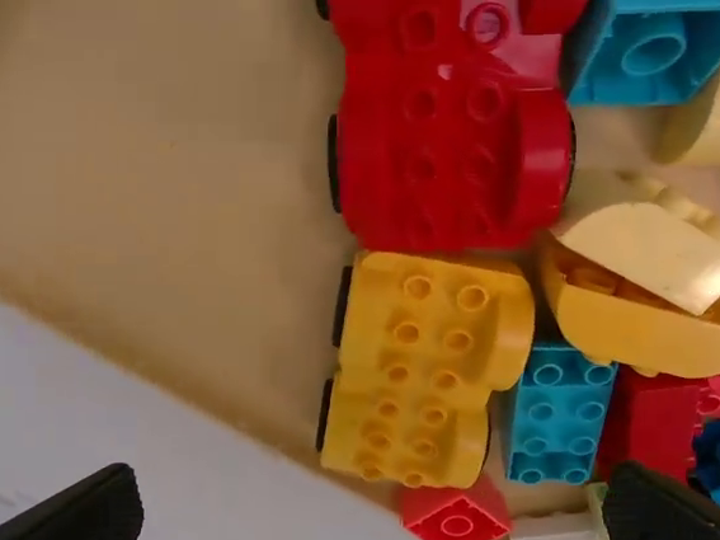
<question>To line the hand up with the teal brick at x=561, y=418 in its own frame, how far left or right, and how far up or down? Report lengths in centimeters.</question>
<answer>6.6 centimeters to the right, then 3.8 centimeters down</answer>
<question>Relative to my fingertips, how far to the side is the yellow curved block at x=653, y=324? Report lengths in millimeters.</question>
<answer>81 millimeters to the right</answer>
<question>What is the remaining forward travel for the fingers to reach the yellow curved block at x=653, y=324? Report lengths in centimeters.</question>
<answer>5.6 centimeters</answer>
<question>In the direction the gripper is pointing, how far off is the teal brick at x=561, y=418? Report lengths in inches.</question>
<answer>2.7 inches</answer>
